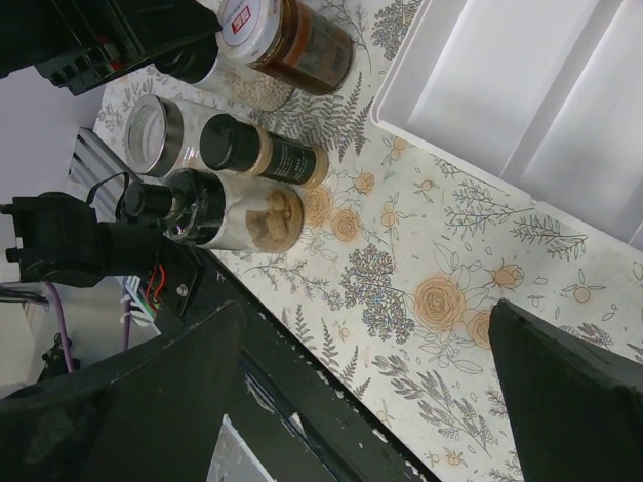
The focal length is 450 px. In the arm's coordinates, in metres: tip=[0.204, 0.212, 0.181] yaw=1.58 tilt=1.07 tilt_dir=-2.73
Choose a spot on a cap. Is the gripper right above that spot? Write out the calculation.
Cap: at (156, 128)
Where the gripper would land: (523, 292)
Offset right in the picture ≈ -0.264 m
Offset up in the picture ≈ 0.135 m
Picture right, in the arm's axes = (cos(yaw), sin(yaw)) = (cos(1.58), sin(1.58)) = (-0.009, 1.000)
Picture up, in the arm's axes = (-sin(yaw), cos(yaw)) = (-1.000, -0.009)
Move = offset right * picture right + offset up * picture up = -0.264 * (-0.009, 1.000) + 0.135 * (-1.000, -0.009) = (-0.133, -0.265) m
New position = tip + move = (0.204, 0.212) + (-0.133, -0.265) = (0.071, -0.053) m
Length of the move = sqrt((-0.133)^2 + (-0.265)^2) = 0.297 m
Lined up (within 0.02 m)? 0.297 >= 0.02, so no
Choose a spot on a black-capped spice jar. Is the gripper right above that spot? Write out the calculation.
Black-capped spice jar: at (243, 149)
Where the gripper would land: (523, 292)
Offset right in the picture ≈ -0.166 m
Offset up in the picture ≈ 0.103 m
Picture right, in the arm's axes = (cos(yaw), sin(yaw)) = (cos(1.58), sin(1.58)) = (-0.009, 1.000)
Picture up, in the arm's axes = (-sin(yaw), cos(yaw)) = (-1.000, -0.009)
Move = offset right * picture right + offset up * picture up = -0.166 * (-0.009, 1.000) + 0.103 * (-1.000, -0.009) = (-0.102, -0.167) m
New position = tip + move = (0.204, 0.212) + (-0.102, -0.167) = (0.102, 0.045) m
Length of the move = sqrt((-0.102)^2 + (-0.167)^2) = 0.196 m
Lined up (within 0.02 m)? 0.196 >= 0.02, so no
